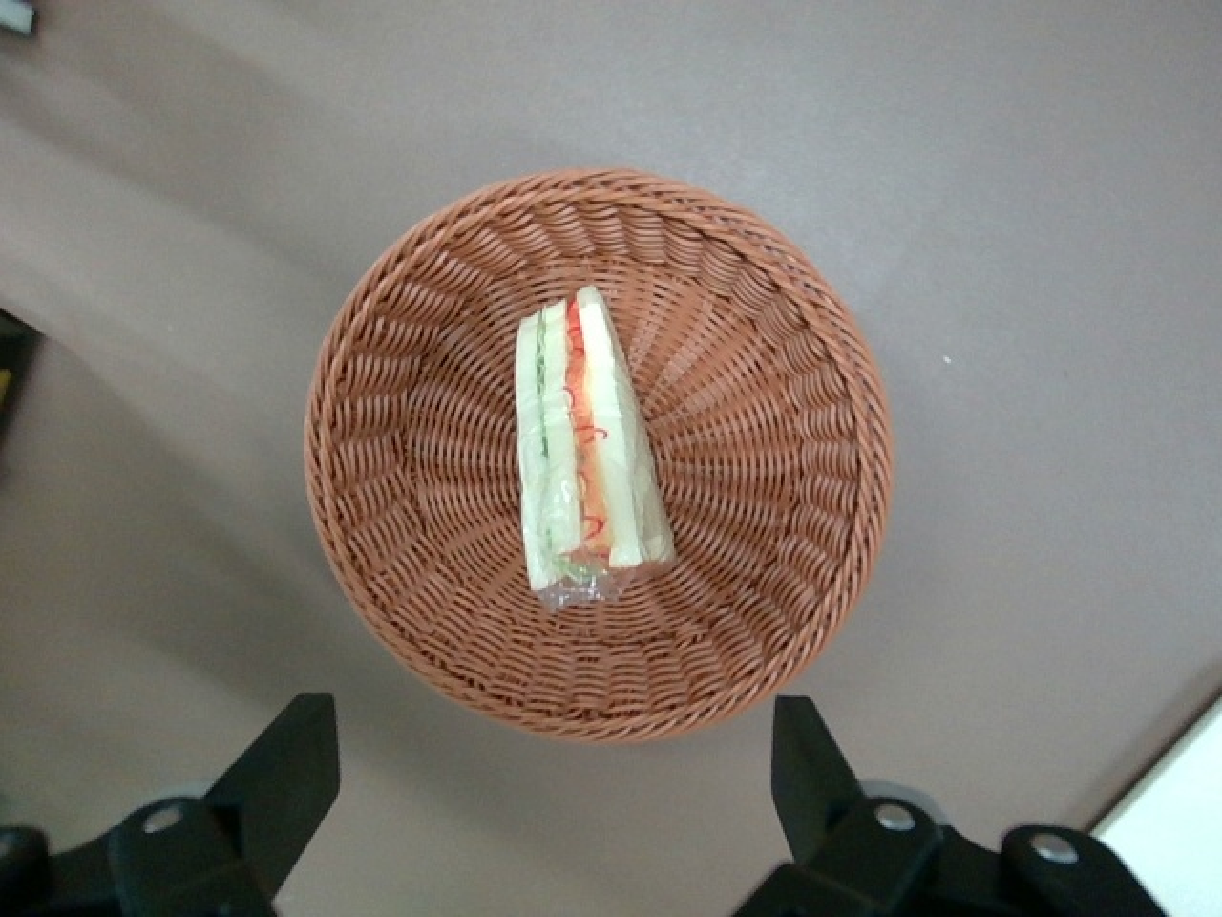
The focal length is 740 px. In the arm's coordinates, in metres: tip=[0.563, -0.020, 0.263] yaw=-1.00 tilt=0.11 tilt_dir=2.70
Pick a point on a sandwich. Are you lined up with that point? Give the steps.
Sandwich: at (585, 449)
Where the gripper would land: (617, 519)
Offset right in the picture ≈ -0.016 m
Offset up in the picture ≈ 0.023 m
Picture right, in the arm's axes = (cos(yaw), sin(yaw)) = (cos(-1.00), sin(-1.00)) = (0.540, -0.841)
Picture up, in the arm's axes = (-sin(yaw), cos(yaw)) = (0.841, 0.540)
Move = offset right × picture right + offset up × picture up = -0.016 × (0.540, -0.841) + 0.023 × (0.841, 0.540) = (0.011, 0.026) m
Target = tip + move = (0.563, -0.020) + (0.011, 0.026) = (0.574, 0.006) m
Length of the move = √(0.011² + 0.026²) = 0.028 m
Lined up (within 0.02 m)? 0.028 ≥ 0.02, so no
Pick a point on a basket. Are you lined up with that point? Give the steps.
Basket: at (764, 574)
Where the gripper would land: (617, 519)
Offset right in the picture ≈ 0.072 m
Offset up in the picture ≈ -0.064 m
Picture right, in the arm's axes = (cos(yaw), sin(yaw)) = (cos(-1.00), sin(-1.00)) = (0.540, -0.841)
Picture up, in the arm's axes = (-sin(yaw), cos(yaw)) = (0.841, 0.540)
Move = offset right × picture right + offset up × picture up = 0.072 × (0.540, -0.841) + (-0.064) × (0.841, 0.540) = (-0.015, -0.095) m
Target = tip + move = (0.563, -0.020) + (-0.015, -0.095) = (0.548, -0.115) m
Length of the move = √((-0.015)² + (-0.095)²) = 0.096 m
Lined up (within 0.02 m)? 0.096 ≥ 0.02, so no
